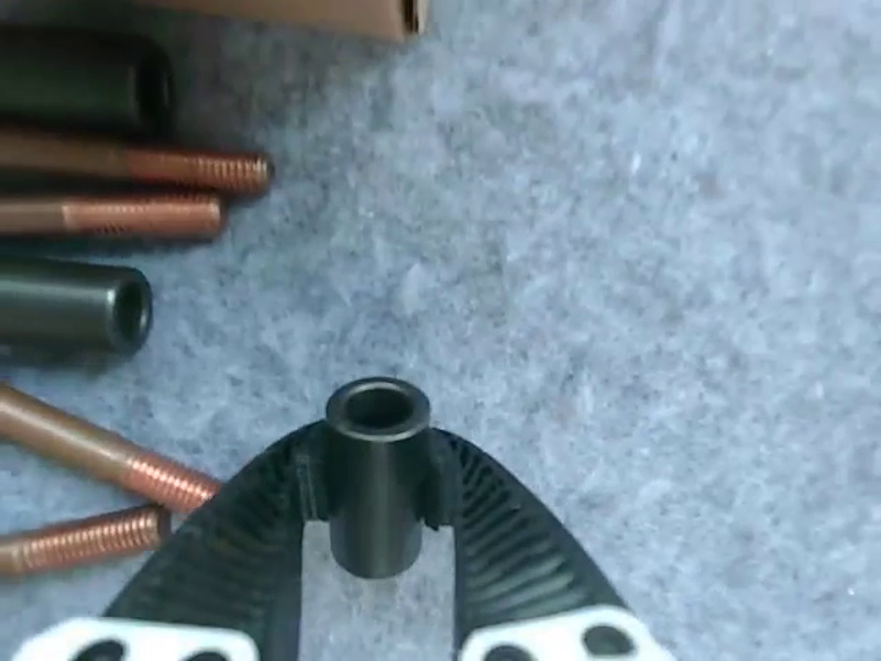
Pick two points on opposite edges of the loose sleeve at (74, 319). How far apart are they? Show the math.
Physical size: about 1.9 cm
Edges: (73, 352), (77, 263)
Apparent size = sqrt((77 - 73)^2 + (352 - 263)^2) = 89 px
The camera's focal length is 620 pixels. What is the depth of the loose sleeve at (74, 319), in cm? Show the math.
Distance = focal length * physical size / apparent size = 620 * 1.9 / 89 = 13.2 cm
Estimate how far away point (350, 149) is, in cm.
13.6
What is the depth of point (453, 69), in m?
0.133
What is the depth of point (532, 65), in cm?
13.2
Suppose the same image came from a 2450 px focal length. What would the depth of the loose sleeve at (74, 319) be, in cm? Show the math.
Distance = focal length * physical size / apparent size = 2450 * 1.9 / 89 = 52.3 cm
